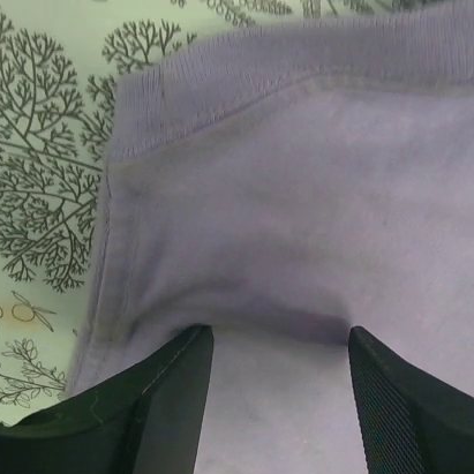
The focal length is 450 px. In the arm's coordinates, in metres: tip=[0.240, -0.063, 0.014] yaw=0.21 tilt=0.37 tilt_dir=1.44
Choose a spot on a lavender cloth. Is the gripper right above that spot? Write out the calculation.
Lavender cloth: at (431, 178)
Going straight down, the gripper lands at: (274, 326)
Offset right in the picture ≈ 0.046 m
Offset up in the picture ≈ 0.051 m
Picture right, in the arm's axes = (cos(yaw), sin(yaw)) = (cos(0.21), sin(0.21)) = (0.978, 0.208)
Picture up, in the arm's axes = (-sin(yaw), cos(yaw)) = (-0.208, 0.978)
Move = offset right × picture right + offset up × picture up = 0.046 × (0.978, 0.208) + 0.051 × (-0.208, 0.978) = (0.034, 0.059) m
Target = tip + move = (0.240, -0.063) + (0.034, 0.059) = (0.274, -0.004) m
Distance to move = √(0.034² + 0.059²) = 0.068 m
Lined up (within 0.02 m)? 0.068 ≥ 0.02, so no
